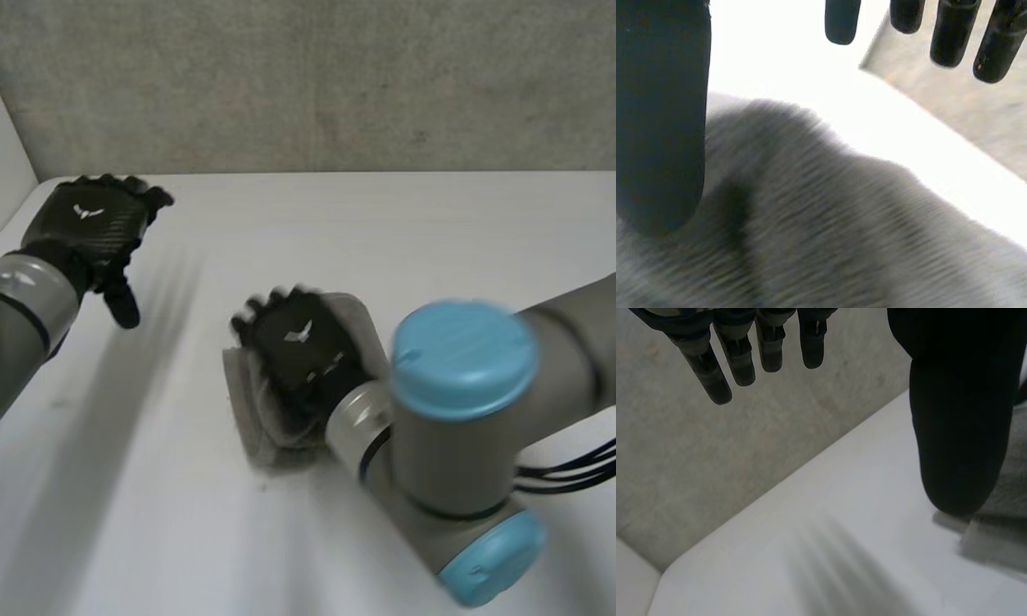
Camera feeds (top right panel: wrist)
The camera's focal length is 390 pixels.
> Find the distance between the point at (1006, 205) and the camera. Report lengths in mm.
534 mm.
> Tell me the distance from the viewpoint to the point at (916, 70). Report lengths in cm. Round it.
82 cm.
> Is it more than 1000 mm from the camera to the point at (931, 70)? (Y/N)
N.
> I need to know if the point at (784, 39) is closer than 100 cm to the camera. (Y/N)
Y.
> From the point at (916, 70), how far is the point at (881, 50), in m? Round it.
0.11 m.
